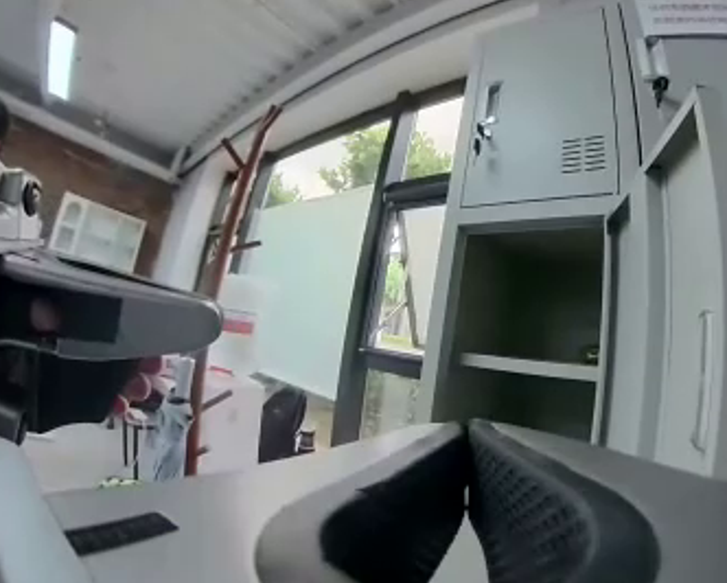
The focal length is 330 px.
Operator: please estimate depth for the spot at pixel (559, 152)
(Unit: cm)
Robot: 41.8 centimetres.
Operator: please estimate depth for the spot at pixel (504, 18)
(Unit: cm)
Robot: 114.7 centimetres.
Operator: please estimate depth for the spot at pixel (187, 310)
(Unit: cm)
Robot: 16.8 centimetres.
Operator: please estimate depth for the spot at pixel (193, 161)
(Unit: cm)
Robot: 402.2 centimetres.
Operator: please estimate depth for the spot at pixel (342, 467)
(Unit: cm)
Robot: 8.2 centimetres.
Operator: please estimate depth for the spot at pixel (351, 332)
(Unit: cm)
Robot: 176.1 centimetres.
